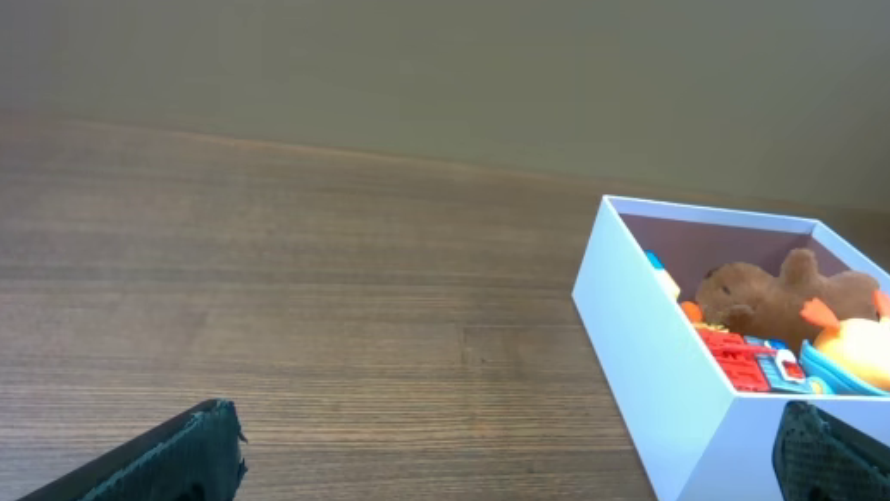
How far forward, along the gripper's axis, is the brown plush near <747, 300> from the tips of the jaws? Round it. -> 0.24 meters
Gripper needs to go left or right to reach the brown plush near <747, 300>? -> right
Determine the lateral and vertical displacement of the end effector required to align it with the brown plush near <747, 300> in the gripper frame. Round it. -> 0.16 meters to the right, then 0.13 meters down
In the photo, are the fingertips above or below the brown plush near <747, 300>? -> below
